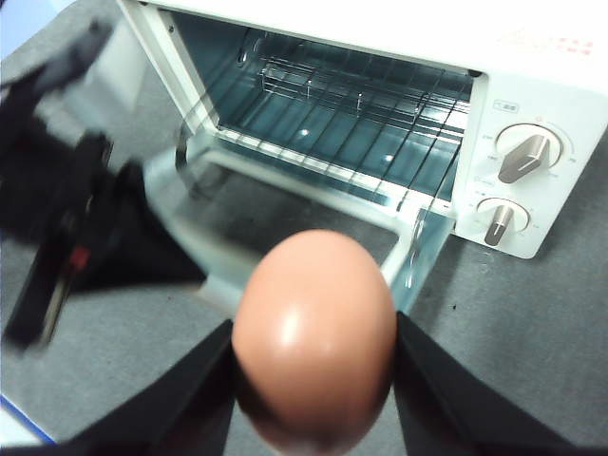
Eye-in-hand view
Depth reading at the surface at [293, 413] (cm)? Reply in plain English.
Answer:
Around 9 cm.
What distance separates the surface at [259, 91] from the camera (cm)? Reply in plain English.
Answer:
It's 51 cm away.
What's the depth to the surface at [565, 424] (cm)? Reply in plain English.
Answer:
31 cm or so.
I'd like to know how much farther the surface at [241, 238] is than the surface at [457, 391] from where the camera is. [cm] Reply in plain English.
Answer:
Roughly 36 cm.
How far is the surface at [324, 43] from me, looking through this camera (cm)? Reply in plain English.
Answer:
28 cm or so.
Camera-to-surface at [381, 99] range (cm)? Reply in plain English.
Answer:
About 47 cm.
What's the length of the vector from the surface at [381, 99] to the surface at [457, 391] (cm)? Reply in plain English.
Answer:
About 43 cm.
